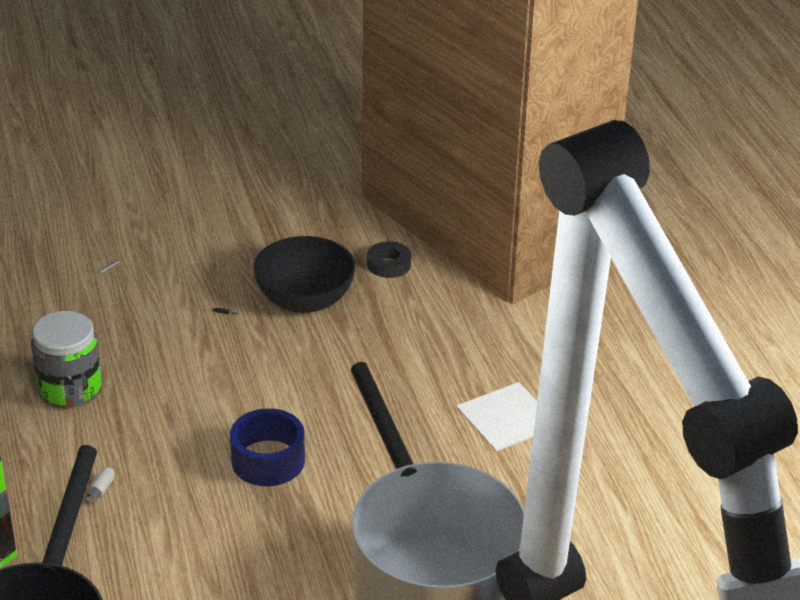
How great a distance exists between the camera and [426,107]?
8.148ft

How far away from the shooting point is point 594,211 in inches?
60.65

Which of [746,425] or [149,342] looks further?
[149,342]

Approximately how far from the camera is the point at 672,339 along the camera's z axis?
1.514 meters

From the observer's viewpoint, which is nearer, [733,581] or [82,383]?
[733,581]

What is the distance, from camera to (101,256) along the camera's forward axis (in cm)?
258.2

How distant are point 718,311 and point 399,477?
65.2 centimetres

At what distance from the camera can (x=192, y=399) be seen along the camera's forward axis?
2.336m

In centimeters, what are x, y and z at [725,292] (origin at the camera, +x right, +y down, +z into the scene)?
(46.9, -1.1, 254.0)

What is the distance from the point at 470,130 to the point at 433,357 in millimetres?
316

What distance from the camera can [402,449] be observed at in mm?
2092

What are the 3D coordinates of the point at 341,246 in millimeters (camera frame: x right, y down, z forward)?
(-83, -76, 2516)

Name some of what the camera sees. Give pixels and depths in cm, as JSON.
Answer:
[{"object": "pot", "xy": [429, 523], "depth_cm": 213.6}, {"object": "bowl", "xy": [304, 273], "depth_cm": 254.2}]

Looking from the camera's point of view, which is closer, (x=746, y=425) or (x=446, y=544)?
(x=746, y=425)

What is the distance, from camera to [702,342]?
4.941ft

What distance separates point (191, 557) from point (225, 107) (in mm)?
1018

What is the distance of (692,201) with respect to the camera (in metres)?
2.721

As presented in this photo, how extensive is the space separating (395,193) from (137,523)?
71.9 centimetres
